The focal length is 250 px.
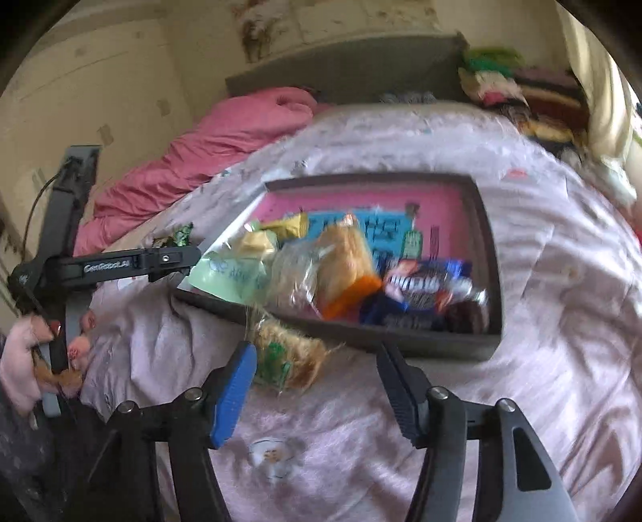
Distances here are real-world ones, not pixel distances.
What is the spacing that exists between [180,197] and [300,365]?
737 mm

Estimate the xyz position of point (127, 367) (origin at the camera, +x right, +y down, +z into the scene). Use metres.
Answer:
(-0.204, 0.093, 0.194)

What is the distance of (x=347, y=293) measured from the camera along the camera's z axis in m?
0.169

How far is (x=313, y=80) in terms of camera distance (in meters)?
1.549

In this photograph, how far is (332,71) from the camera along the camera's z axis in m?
1.447

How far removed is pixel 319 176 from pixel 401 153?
226 mm

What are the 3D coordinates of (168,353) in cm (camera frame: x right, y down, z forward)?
(-14.6, 7.0, 20.1)

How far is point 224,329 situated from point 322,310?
0.095 metres

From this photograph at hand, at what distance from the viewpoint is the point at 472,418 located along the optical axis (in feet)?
0.200

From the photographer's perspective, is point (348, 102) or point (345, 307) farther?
point (348, 102)

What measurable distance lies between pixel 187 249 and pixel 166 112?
2891 millimetres

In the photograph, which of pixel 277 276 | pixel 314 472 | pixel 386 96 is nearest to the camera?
pixel 314 472

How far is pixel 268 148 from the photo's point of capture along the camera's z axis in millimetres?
721

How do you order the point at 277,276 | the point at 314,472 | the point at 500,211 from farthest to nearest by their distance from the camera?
1. the point at 500,211
2. the point at 277,276
3. the point at 314,472

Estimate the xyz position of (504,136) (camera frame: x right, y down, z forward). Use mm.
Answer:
(554, -431, 479)

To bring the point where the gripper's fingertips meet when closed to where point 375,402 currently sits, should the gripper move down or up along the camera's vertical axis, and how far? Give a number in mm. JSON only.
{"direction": "down", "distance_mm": 39}

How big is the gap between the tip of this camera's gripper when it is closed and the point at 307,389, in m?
0.046

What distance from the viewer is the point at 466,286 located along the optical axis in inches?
5.16

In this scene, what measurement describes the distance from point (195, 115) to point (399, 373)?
10.521ft

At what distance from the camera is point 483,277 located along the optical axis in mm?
160

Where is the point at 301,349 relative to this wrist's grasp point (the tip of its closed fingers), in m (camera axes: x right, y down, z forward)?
(-0.011, 0.006, 0.018)

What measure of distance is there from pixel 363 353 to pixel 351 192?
232 mm

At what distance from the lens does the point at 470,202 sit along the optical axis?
0.732ft

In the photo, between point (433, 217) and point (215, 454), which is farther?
point (433, 217)

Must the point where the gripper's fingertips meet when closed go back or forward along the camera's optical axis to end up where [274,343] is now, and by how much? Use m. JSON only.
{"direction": "forward", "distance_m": 0.022}

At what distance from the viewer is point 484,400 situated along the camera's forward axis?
108 millimetres

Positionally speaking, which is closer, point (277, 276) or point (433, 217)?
point (277, 276)
